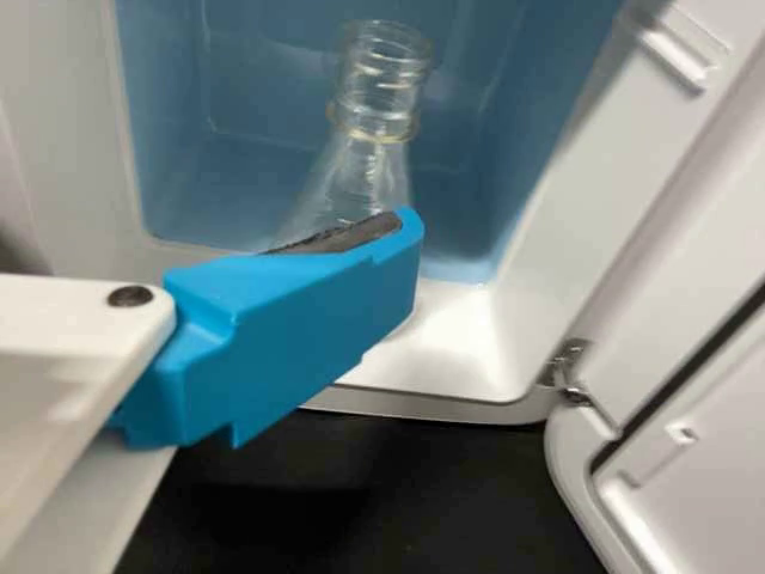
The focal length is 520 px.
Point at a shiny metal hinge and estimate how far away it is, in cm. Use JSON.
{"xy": [558, 376], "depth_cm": 23.7}
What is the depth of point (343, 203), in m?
0.216
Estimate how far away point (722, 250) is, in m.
0.167
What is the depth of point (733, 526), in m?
0.184
